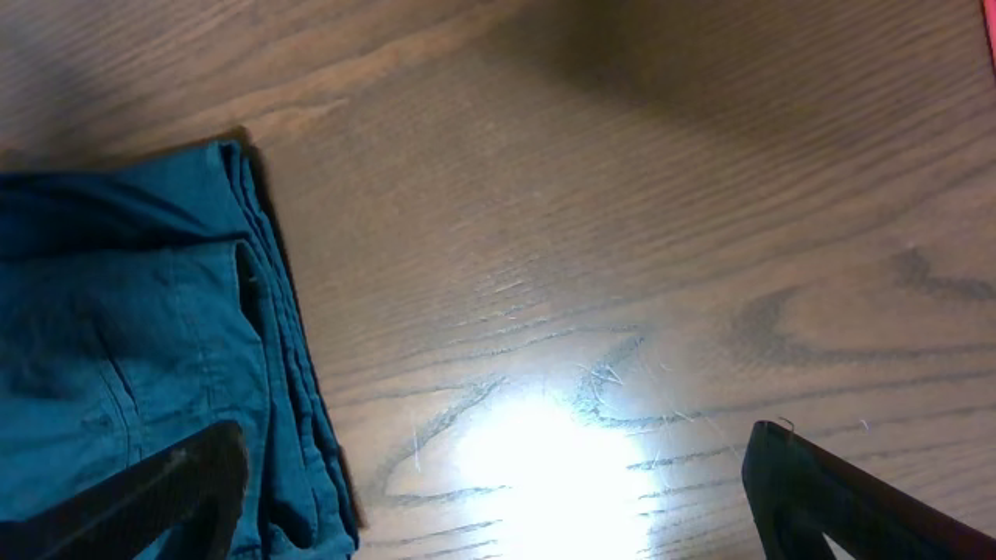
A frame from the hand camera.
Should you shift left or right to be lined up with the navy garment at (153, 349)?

Left

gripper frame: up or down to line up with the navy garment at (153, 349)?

Down

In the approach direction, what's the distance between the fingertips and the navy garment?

About 19.6 centimetres

